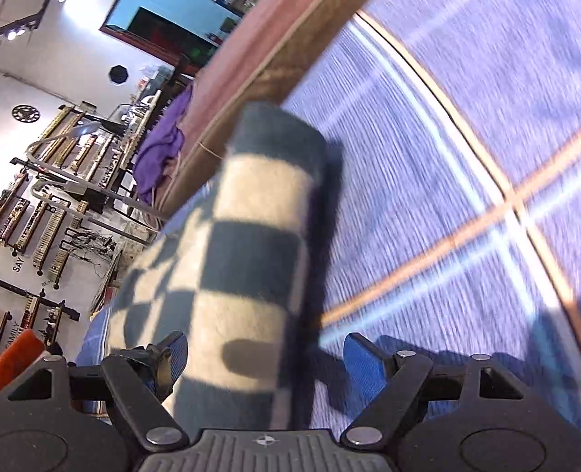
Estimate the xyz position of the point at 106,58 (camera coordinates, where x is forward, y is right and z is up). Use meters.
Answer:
(3.941, -2.603, 2.637)

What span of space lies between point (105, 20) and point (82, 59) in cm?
67.4

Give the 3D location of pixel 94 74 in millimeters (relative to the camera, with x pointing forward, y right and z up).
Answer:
(4014, -2829, 2443)

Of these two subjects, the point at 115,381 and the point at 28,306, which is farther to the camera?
the point at 28,306

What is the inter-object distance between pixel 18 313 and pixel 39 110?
10.583ft

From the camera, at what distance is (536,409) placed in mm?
54

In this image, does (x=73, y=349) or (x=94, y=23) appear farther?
(x=94, y=23)

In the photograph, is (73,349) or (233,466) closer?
(233,466)

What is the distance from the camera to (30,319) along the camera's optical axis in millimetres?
2028

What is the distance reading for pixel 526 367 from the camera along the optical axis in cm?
9.8

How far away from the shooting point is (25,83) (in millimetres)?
3674

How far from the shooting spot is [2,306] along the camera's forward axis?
1.935 meters

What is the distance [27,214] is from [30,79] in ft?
8.984

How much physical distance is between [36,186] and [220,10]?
3.437 metres

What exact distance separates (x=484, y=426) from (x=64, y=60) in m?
5.603

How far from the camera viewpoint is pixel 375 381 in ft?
0.317

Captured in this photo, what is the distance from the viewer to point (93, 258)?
112.63 inches

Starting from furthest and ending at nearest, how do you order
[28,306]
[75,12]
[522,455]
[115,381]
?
[75,12]
[28,306]
[115,381]
[522,455]

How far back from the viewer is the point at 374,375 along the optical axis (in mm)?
98

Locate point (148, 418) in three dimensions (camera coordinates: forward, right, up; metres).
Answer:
(0.058, -0.028, -0.037)

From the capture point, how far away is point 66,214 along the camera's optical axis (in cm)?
306.2

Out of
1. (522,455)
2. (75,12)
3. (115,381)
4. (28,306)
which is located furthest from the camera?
(75,12)

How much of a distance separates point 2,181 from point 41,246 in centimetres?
102.3
